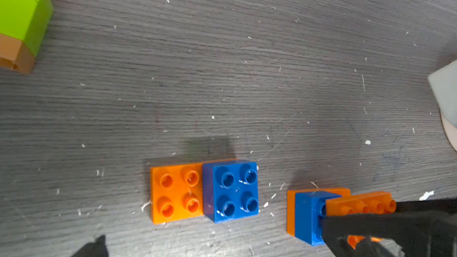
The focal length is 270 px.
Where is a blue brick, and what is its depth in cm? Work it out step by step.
Position in the image: (231, 194)
Opposite edges: (203, 192), (257, 190)
Span in pixels = √((257 - 203)² + (192 - 190)²) = 54 px
Physical span ≈ 3.5 cm
Depth = focal length × physical span / span in pixels = 270 × 3.5 / 54 = 17.5 cm
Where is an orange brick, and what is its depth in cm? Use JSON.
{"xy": [175, 181], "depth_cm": 16.8}
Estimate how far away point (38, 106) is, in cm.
14.9
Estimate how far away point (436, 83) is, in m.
0.145
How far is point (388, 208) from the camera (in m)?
0.184
